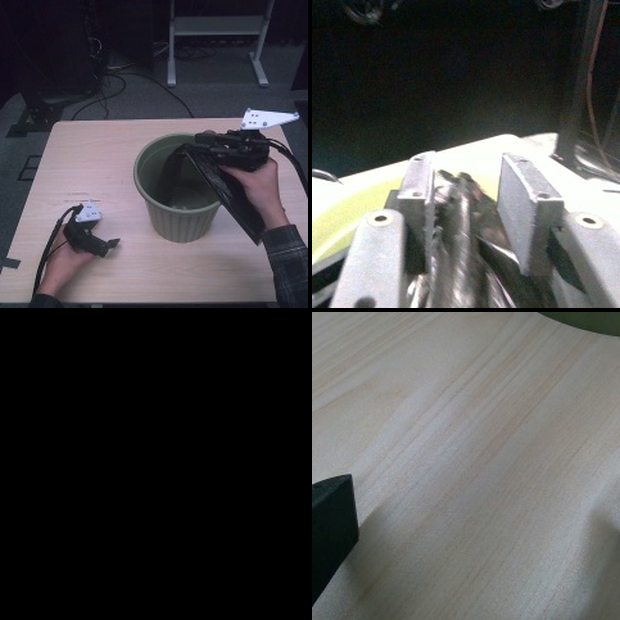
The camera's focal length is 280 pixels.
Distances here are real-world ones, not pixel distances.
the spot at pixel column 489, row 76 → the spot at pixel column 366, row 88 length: 58 centimeters
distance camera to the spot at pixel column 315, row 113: 105 centimeters
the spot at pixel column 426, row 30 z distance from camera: 110 centimeters
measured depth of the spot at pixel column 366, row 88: 109 centimeters
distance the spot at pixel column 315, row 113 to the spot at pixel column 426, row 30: 55 centimeters
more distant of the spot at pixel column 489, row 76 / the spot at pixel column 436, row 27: The spot at pixel column 489, row 76
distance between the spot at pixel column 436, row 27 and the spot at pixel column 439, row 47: 8 centimeters
